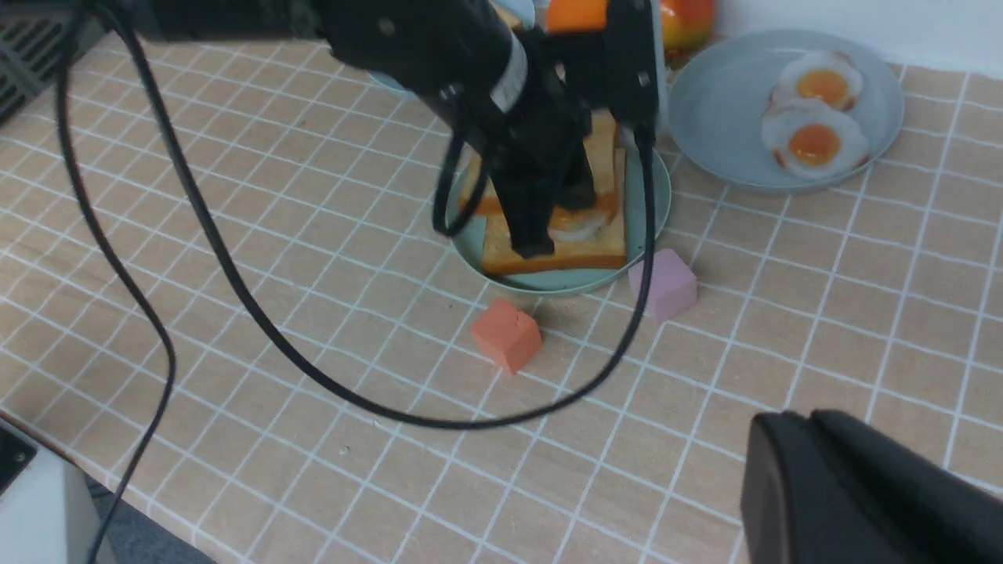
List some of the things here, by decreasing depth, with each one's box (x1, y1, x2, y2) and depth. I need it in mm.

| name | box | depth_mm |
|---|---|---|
| gray plate | [669, 31, 904, 195] | 635 |
| fried egg | [770, 52, 864, 111] | 611 |
| green plate | [447, 146, 672, 297] | 599 |
| fried egg | [761, 98, 870, 180] | 579 |
| orange block | [471, 298, 542, 374] | 509 |
| purple block | [628, 249, 697, 324] | 502 |

